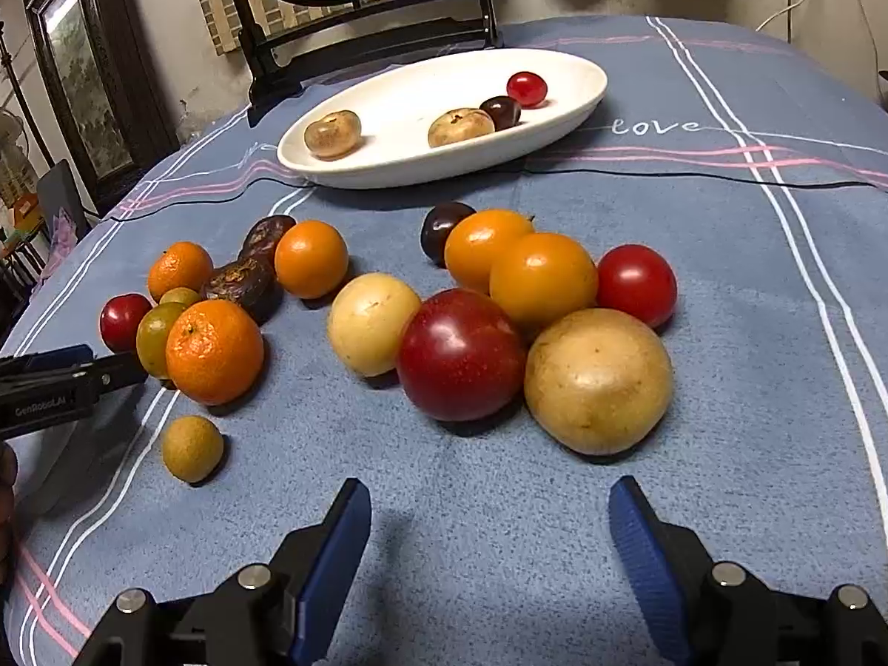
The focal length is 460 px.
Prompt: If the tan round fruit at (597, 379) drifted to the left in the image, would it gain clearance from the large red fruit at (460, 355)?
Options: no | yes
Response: no

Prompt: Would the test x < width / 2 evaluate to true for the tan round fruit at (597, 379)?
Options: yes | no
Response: no

